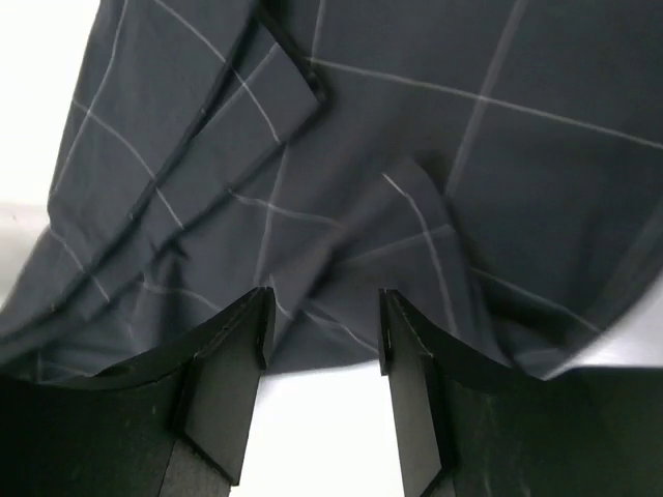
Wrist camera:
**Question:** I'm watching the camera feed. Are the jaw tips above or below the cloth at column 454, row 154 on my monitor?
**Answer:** below

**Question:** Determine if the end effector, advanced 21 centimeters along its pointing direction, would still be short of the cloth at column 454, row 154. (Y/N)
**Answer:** N

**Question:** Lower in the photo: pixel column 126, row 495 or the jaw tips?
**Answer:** pixel column 126, row 495

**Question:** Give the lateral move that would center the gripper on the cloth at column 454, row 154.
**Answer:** right: 6.5 centimeters

